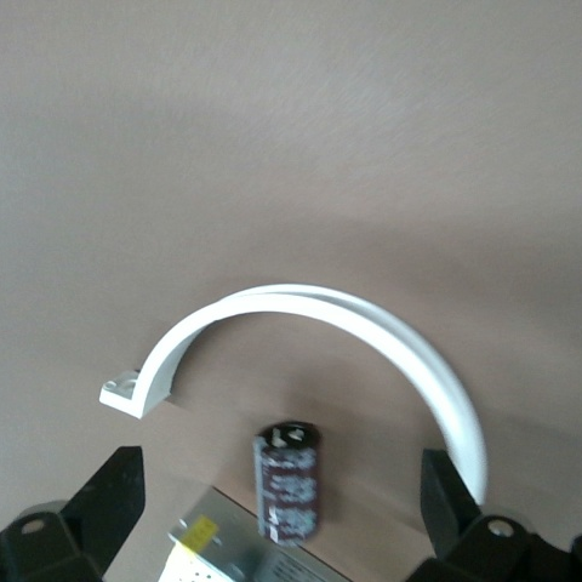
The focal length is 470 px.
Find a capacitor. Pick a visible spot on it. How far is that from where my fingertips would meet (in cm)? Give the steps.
Where the fingertips would meet: pixel (282, 473), depth ≈ 16.4 cm
Capacitor: pixel (290, 479), depth ≈ 20.3 cm
Ahead = object depth - fingertip depth = 20.3 - 16.4 = 3.9 cm
Right of the fingertips ≈ 0.1 cm
Down from the fingertips ≈ 1.7 cm
Distance = √(ahead² + right² + down²) = √(3.9² + 0.1² + 1.7²) = 4.3 cm
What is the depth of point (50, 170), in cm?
23.8
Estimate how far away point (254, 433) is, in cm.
23.5
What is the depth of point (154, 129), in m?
0.21
